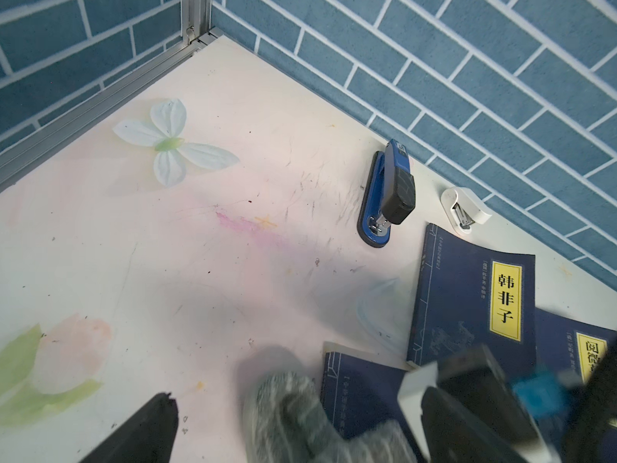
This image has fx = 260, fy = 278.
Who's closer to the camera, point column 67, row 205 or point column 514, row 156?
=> point column 67, row 205
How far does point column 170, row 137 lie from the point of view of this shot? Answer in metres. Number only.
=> 0.273
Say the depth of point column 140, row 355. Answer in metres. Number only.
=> 0.173
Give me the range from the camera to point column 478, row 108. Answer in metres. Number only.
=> 0.391
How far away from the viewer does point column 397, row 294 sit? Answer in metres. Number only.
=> 0.284
